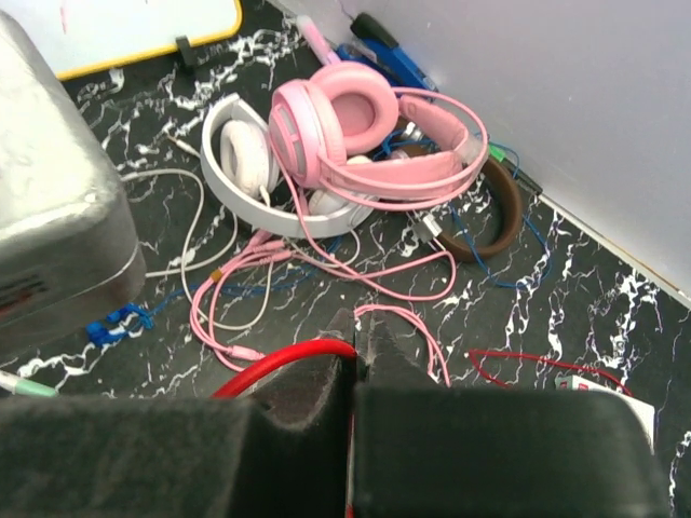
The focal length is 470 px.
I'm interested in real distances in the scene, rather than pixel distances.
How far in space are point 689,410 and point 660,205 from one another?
0.871 feet

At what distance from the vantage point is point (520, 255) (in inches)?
23.25

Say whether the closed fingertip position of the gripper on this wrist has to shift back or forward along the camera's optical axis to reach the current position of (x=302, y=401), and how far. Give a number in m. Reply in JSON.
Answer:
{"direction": "back", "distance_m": 0.073}

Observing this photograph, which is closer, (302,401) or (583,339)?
(302,401)

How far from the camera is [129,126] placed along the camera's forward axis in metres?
0.541

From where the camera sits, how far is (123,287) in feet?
0.227

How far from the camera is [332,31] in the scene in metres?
0.654

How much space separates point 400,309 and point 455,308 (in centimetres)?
6.9

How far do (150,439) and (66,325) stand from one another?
0.144ft

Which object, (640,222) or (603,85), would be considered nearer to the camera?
(603,85)

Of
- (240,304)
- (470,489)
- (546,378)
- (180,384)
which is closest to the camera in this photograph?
(470,489)

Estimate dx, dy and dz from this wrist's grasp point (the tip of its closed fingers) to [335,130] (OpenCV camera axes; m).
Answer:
(-0.013, -0.135, 0.275)

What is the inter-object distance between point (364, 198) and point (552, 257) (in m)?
0.310

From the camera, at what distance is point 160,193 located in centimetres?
51.9

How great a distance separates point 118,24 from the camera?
528 mm

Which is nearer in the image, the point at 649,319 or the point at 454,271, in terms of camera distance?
the point at 454,271

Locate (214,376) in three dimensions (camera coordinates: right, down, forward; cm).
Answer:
(-12.5, 11.3, 46.1)

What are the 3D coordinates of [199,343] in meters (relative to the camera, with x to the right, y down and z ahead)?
(-0.142, 0.083, 0.470)

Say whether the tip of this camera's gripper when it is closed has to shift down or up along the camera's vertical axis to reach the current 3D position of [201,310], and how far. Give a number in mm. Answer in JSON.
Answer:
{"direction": "down", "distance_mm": 32}

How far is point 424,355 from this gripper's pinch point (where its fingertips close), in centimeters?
38.3

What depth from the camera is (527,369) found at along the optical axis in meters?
0.532

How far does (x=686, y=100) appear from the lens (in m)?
0.464

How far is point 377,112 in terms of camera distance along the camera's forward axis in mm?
514

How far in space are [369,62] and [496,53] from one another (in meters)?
0.172

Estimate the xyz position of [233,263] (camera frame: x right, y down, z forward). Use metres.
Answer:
(-0.115, 0.005, 0.499)

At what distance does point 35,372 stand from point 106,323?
0.224ft

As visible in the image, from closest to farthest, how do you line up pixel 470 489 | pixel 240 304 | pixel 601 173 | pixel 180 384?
1. pixel 470 489
2. pixel 180 384
3. pixel 240 304
4. pixel 601 173
